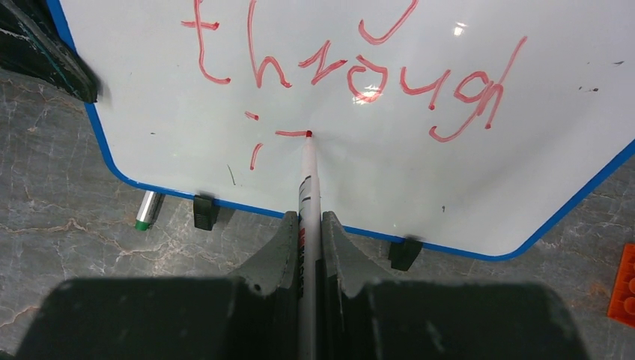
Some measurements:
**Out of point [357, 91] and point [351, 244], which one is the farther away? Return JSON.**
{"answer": "point [357, 91]"}

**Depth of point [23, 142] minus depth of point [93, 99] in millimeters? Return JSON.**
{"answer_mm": 82}

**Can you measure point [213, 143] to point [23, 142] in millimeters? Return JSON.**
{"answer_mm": 182}

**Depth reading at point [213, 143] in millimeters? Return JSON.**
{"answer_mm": 197}

